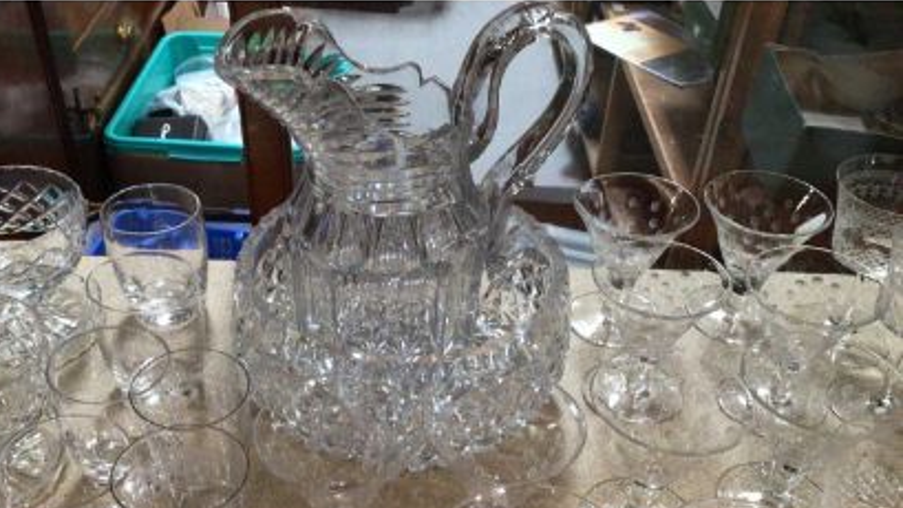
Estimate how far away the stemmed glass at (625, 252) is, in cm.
76.5
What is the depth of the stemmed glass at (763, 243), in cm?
77.1
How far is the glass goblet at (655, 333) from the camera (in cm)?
68.6
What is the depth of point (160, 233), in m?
0.78
